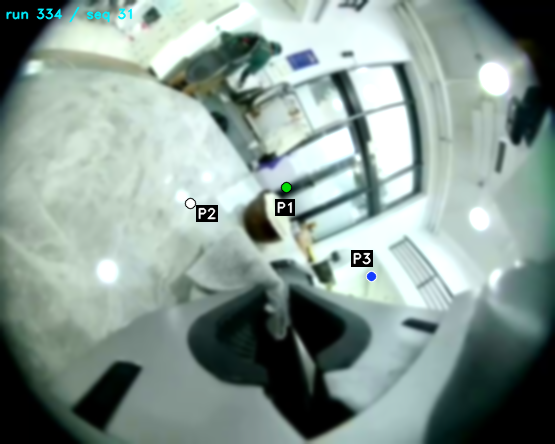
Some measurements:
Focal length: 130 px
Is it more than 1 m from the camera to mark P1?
Yes.
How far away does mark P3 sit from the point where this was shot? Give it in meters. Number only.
4.42
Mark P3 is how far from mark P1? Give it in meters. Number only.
5.00
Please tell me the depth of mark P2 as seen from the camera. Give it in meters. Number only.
0.14
